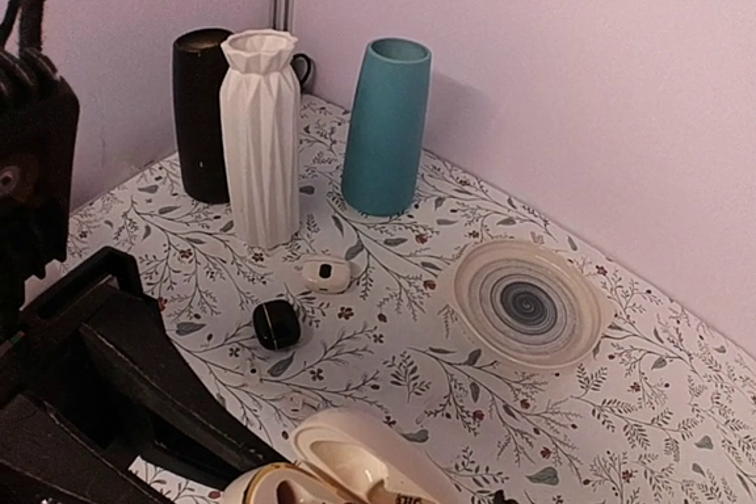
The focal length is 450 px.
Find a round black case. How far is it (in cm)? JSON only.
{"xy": [276, 323], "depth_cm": 41.9}
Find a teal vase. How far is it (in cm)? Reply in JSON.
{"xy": [385, 126], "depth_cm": 46.7}
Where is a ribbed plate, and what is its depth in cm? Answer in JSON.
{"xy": [529, 303], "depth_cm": 51.3}
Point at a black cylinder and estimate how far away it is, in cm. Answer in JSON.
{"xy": [204, 110], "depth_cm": 42.9}
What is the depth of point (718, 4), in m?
0.34
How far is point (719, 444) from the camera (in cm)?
44.2
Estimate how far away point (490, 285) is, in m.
0.52
